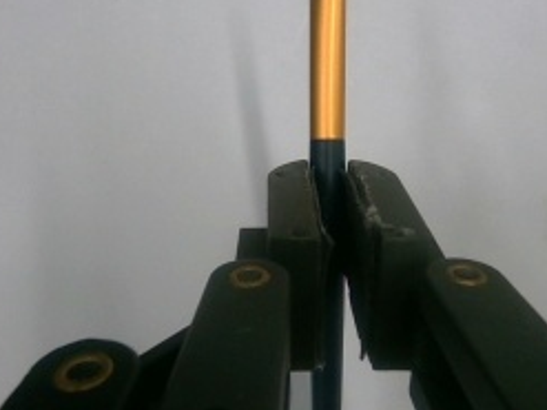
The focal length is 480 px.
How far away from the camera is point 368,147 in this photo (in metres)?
0.170

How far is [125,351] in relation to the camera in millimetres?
63

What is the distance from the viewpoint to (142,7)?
198 mm

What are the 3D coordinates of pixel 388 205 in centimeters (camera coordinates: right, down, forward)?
(2.2, 0.0, 8.9)

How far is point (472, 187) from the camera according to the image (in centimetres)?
16.1

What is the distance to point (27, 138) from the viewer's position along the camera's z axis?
18.4 cm

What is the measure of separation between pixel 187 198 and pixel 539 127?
4.96 inches

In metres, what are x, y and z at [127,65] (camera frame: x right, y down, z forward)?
(-0.056, -0.054, 0.190)

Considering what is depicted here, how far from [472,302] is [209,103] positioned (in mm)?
136

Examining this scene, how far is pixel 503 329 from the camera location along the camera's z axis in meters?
0.061

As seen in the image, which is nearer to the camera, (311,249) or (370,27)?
(311,249)

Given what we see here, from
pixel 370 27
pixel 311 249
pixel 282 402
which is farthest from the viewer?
pixel 370 27

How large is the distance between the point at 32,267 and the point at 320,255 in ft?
0.414

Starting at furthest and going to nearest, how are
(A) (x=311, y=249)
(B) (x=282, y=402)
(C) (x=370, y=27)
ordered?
(C) (x=370, y=27) > (A) (x=311, y=249) > (B) (x=282, y=402)

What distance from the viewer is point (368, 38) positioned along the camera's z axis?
183 millimetres

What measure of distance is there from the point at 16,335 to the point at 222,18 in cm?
13.7

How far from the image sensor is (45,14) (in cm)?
20.1

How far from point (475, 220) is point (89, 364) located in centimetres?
13.2

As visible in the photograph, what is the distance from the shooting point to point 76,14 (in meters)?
0.200

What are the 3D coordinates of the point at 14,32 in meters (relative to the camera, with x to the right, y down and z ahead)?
(-0.105, -0.070, 0.200)

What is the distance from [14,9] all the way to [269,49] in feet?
0.356

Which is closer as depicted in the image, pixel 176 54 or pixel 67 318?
pixel 67 318

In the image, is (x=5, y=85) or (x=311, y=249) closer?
(x=311, y=249)
